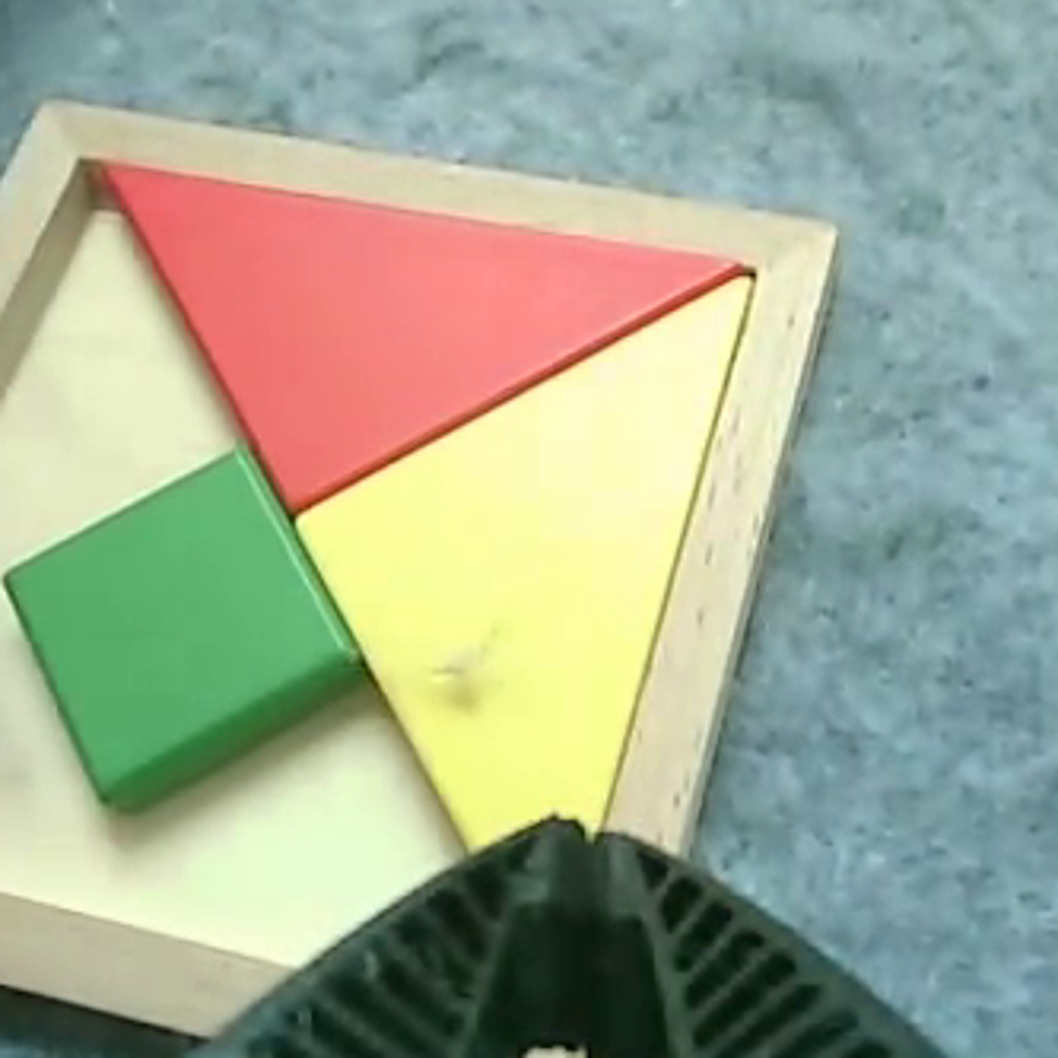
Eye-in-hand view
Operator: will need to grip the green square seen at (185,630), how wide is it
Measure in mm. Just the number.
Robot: 34
